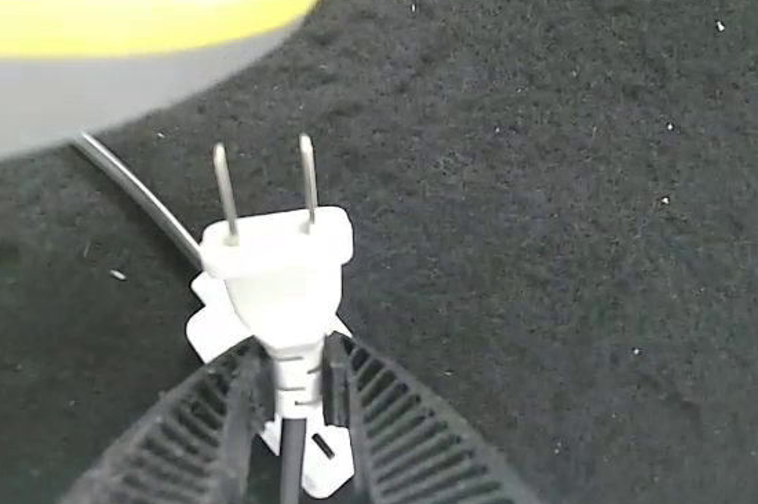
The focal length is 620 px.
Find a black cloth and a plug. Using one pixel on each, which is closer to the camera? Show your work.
Black cloth: at (550, 128), depth: about 17.7 cm
Plug: at (277, 262), depth: about 10.2 cm
Comparison: 10.2 < 17.7
Closer to the camera: plug
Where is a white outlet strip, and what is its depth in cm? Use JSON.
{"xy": [214, 331], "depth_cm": 14.1}
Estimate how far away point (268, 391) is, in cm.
11.7
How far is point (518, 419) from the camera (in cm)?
16.2
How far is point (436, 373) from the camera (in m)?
0.16
